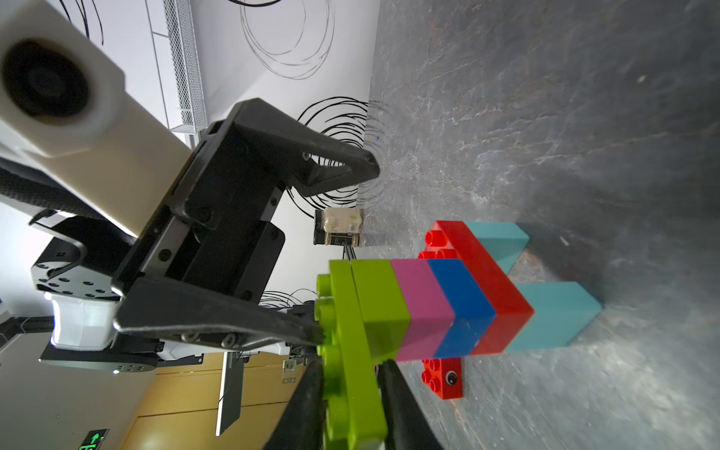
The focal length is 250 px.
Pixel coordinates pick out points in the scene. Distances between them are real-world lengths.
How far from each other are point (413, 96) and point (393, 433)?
335 mm

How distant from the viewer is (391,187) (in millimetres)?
395

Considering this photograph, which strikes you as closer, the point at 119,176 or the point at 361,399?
the point at 361,399

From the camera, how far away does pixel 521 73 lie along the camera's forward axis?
0.163 metres

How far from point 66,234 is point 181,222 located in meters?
0.116

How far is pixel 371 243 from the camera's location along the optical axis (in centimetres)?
49.4

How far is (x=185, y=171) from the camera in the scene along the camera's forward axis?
0.129m

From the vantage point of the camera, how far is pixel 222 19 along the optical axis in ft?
1.666

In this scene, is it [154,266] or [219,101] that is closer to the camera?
[154,266]

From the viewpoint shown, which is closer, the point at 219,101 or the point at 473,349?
the point at 473,349

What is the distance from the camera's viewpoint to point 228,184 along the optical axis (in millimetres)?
134

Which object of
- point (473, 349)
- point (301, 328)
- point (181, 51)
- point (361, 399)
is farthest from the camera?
point (181, 51)

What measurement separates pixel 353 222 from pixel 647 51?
482 mm

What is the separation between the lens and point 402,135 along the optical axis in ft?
1.173

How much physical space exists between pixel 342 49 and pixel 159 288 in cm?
60.4

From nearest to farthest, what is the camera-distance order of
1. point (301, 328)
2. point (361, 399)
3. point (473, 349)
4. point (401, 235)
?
point (361, 399)
point (301, 328)
point (473, 349)
point (401, 235)

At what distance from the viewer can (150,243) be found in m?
0.120

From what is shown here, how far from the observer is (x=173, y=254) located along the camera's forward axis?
12.5 centimetres

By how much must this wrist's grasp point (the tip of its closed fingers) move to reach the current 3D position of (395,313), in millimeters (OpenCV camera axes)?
(15, -19, 1)

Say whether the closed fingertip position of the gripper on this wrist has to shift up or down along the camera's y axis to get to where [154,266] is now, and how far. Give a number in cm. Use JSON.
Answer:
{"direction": "up", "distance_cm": 3.2}

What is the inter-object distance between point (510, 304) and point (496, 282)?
11 millimetres

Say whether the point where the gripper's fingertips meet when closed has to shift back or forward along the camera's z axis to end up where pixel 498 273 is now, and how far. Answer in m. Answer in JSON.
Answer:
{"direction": "forward", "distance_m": 0.027}

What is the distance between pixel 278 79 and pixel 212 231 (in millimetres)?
537

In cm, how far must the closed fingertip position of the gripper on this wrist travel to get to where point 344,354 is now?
2.2

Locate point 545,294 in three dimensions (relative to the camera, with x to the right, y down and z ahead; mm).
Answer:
(90, 30, 117)

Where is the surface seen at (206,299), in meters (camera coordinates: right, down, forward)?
(-0.056, 0.027, 0.096)

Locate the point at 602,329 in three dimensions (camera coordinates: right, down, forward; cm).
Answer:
(11.6, 4.5, 11.6)
